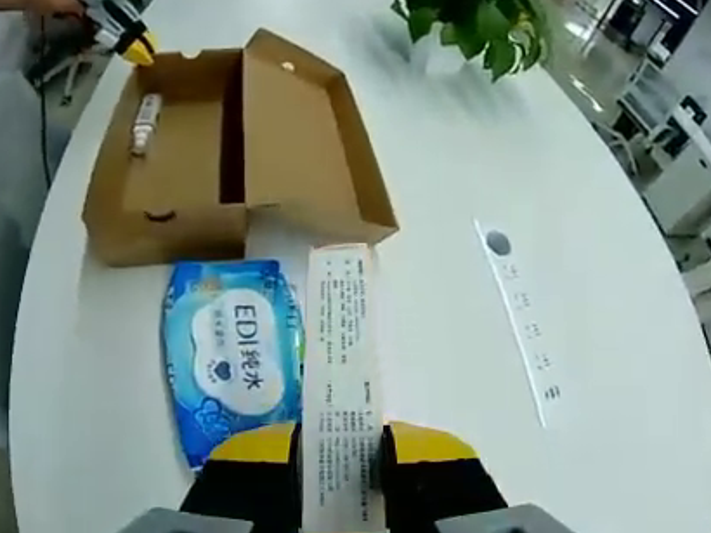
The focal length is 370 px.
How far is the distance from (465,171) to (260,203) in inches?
14.30

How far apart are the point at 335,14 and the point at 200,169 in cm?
63.8

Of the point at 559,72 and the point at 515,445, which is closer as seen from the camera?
the point at 515,445

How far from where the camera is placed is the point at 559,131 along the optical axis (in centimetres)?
72.5

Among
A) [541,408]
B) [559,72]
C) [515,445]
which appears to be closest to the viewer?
[515,445]

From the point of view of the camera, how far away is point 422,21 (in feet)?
1.709

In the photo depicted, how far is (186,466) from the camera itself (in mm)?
256

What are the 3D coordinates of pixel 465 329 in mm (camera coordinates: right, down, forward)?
(124, 70, 394)

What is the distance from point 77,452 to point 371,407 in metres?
0.306

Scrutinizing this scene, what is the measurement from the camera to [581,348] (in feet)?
1.383

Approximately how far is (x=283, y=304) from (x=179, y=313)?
9.2cm

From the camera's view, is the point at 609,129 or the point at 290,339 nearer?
the point at 290,339

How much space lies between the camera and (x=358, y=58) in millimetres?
647

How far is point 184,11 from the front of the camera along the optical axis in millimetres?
648

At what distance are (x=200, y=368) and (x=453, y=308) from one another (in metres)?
0.274

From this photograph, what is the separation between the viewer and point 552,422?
35.7 cm

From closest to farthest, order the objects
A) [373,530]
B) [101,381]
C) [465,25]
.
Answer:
1. [373,530]
2. [101,381]
3. [465,25]

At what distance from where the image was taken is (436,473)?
80 millimetres

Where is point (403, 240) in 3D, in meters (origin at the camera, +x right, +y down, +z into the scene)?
(0.057, -0.031, 0.434)

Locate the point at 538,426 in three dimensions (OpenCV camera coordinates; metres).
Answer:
(0.210, 0.182, 0.352)

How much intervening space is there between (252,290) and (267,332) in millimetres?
42

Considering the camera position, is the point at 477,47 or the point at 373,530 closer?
the point at 373,530

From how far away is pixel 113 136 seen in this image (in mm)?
322
